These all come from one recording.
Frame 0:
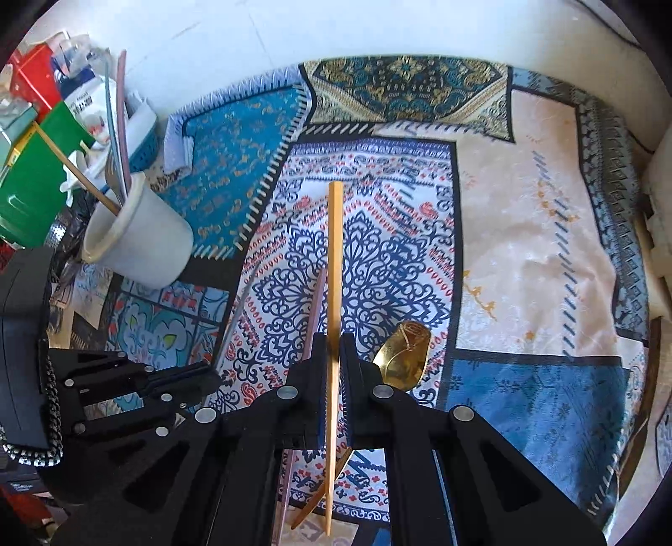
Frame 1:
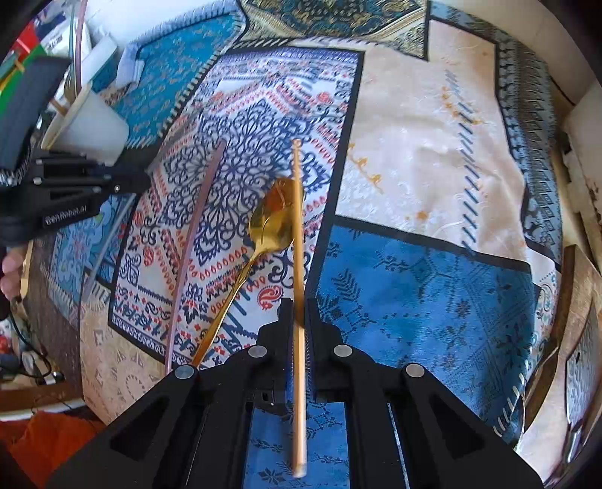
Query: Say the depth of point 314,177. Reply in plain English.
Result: From the lens, point 314,177 is about 15.1 centimetres away.
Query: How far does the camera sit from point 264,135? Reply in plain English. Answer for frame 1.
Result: The distance between the lens and point 264,135 is 16.6 centimetres.
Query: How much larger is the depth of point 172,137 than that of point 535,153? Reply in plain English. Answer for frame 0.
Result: Point 172,137 is farther from the camera than point 535,153 by 10.6 centimetres.
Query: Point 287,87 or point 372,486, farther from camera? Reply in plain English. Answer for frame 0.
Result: When point 287,87 and point 372,486 are compared by camera distance, the farther is point 287,87.
